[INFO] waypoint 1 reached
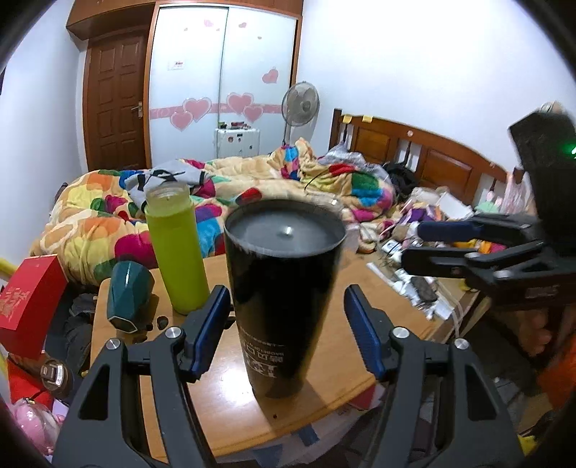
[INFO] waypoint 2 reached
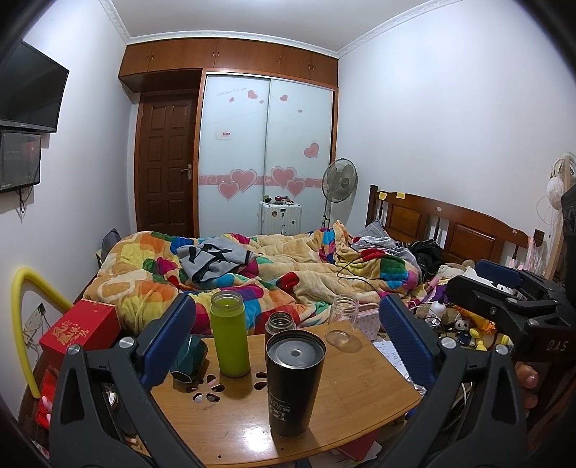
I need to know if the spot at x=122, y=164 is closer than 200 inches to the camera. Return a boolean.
true
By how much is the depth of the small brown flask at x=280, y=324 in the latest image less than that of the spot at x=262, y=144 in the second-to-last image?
73.6 inches
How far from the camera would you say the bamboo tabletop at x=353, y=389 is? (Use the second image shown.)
13.6 inches
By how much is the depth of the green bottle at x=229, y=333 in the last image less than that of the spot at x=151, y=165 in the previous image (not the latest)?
57.6 inches
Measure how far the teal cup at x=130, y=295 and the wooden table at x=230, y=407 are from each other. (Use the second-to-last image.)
7.5 inches
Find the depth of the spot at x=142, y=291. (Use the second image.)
23.6 inches
